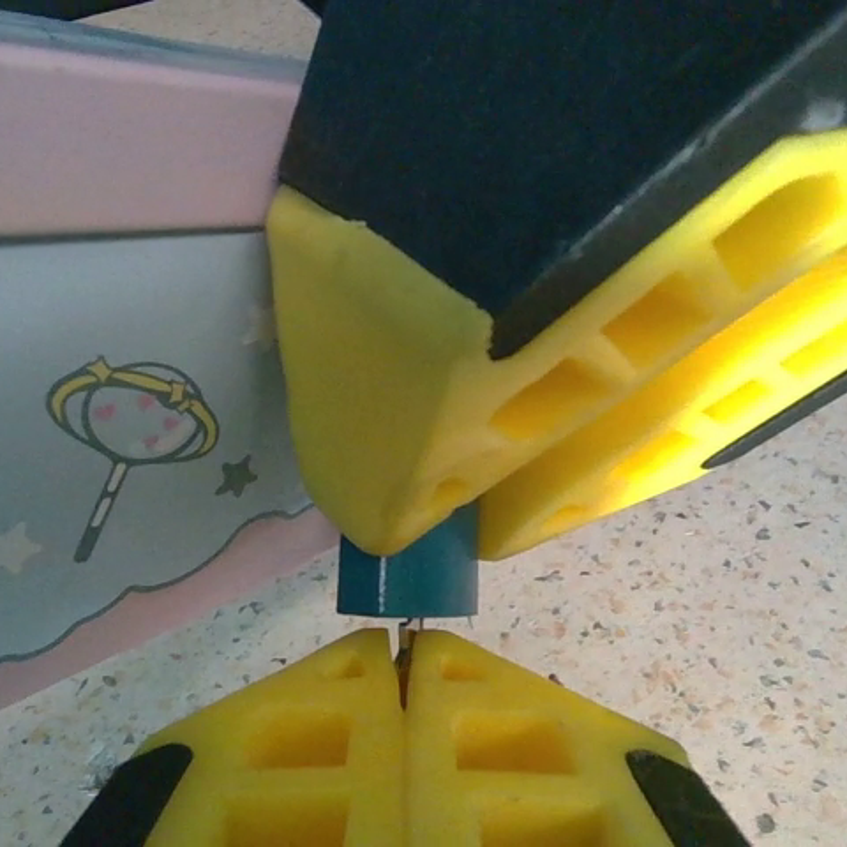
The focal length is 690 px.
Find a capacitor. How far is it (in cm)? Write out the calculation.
Location: (406, 577)
Edge pixels: (339, 565), (477, 560)
Apparent span = sqrt((477 - 339)^2 + (565 - 560)^2) = 138 px
Physical span: about 1.8 cm
Distance from the camera = focal length * physical span / apparent span = 690 * 1.8 / 138 = 9.0 cm
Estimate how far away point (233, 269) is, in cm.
8.3
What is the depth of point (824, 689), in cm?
15.4
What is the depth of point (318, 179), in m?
0.068
